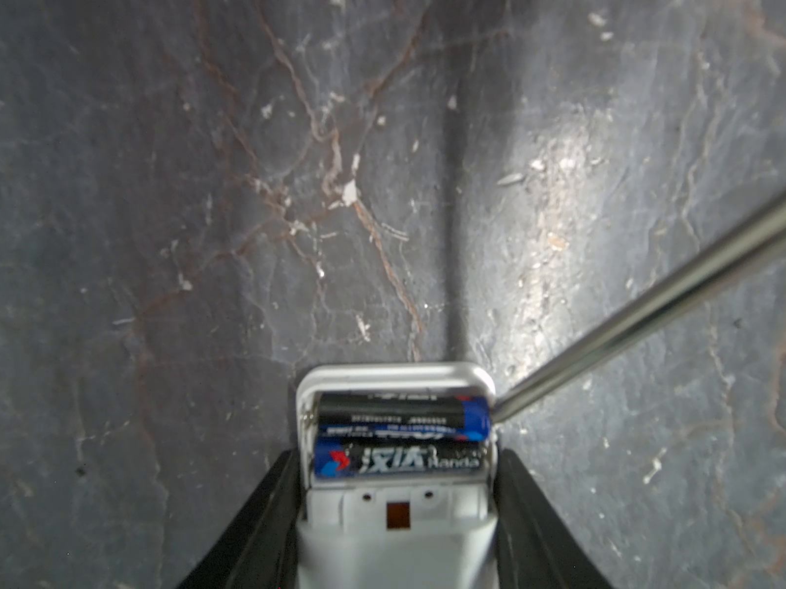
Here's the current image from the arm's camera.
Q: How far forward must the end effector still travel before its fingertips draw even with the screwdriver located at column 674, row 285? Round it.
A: ~2 cm
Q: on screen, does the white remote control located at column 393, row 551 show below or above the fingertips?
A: Below
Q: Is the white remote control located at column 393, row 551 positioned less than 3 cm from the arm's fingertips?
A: Yes
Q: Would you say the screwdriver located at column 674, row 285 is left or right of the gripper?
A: Right
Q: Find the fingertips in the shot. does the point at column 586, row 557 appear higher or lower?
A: Lower
